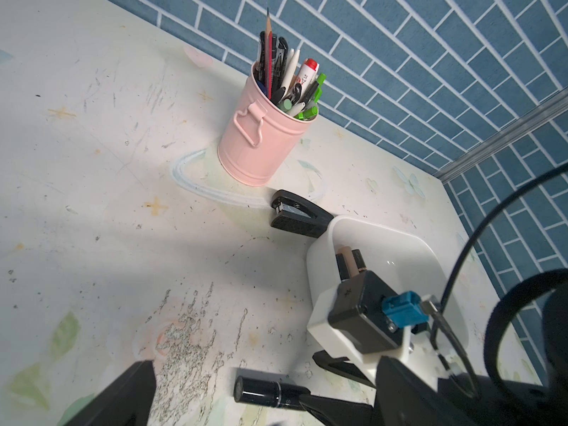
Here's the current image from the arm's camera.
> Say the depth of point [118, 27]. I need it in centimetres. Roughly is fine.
36 cm.
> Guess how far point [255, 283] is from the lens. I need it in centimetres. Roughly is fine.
28 cm.
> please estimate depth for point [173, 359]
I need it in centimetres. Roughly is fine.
20 cm.
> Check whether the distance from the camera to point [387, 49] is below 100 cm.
Yep.
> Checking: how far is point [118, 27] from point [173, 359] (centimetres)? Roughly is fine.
45 cm.
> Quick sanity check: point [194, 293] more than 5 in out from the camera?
Yep.
